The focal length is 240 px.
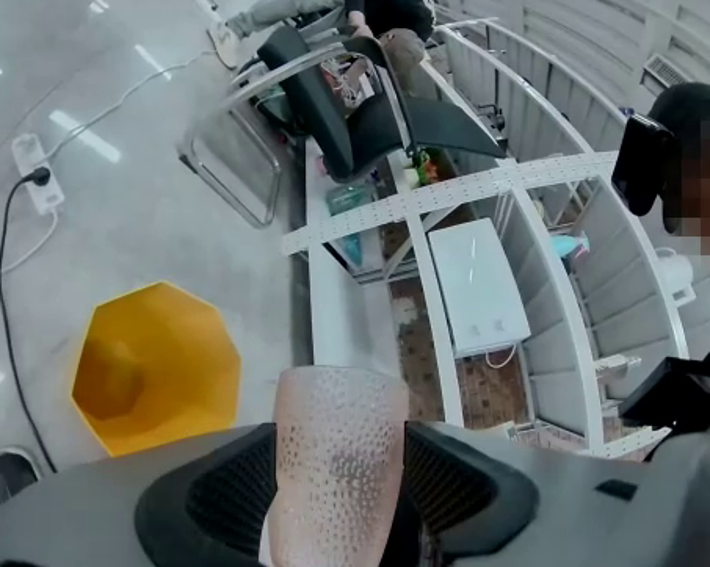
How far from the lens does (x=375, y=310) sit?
1.422m

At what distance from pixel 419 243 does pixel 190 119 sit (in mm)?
941

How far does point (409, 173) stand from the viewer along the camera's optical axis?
126.7 centimetres

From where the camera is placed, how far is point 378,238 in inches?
63.29

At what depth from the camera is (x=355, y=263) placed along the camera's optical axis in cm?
142.4

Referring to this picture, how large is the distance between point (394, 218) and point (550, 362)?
0.850 m

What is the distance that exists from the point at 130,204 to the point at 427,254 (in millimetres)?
891

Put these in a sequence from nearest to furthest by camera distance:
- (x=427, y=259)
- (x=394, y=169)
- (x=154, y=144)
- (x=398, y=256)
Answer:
(x=154, y=144), (x=427, y=259), (x=394, y=169), (x=398, y=256)

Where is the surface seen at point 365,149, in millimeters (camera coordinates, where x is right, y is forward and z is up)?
(40, 751, 451)

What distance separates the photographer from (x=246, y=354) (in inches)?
27.12

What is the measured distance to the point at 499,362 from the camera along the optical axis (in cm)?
111.9

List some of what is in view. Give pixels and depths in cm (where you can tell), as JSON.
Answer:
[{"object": "bin", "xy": [155, 368], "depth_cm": 36.1}, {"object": "power cable", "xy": [7, 270]}, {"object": "cup", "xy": [336, 465]}]

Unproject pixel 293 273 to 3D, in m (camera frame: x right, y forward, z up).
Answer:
(-0.287, 1.094, 0.051)

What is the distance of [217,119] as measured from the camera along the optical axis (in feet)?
2.599

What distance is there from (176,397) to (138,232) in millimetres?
399

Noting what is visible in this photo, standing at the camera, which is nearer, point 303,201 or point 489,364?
point 489,364

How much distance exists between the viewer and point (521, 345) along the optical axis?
1.041 m
